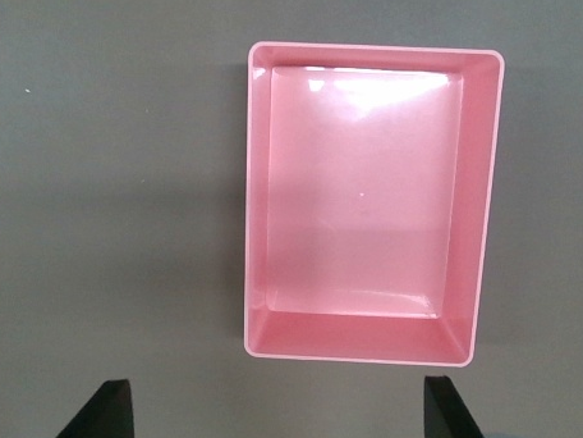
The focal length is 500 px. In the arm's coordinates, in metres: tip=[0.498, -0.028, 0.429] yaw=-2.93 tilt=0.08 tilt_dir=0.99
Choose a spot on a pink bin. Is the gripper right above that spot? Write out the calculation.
Pink bin: pixel (372, 138)
Spot straight below the gripper: (319, 193)
Offset right in the image ~ 0.063 m
Offset up in the image ~ 0.063 m
Image right, in the arm's axes = (cos(yaw), sin(yaw)) = (cos(-2.93), sin(-2.93)) = (-0.978, -0.210)
Image up, in the arm's axes = (-sin(yaw), cos(yaw)) = (0.210, -0.978)
Move = offset right * image right + offset up * image up = 0.063 * (-0.978, -0.210) + 0.063 * (0.210, -0.978) = (-0.048, -0.075) m
Target = tip + move = (0.498, -0.028) + (-0.048, -0.075) = (0.450, -0.103) m
Distance to move = sqrt((-0.048)**2 + (-0.075)**2) = 0.089 m
Lined up (within 0.02 m)? 0.089 >= 0.02, so no
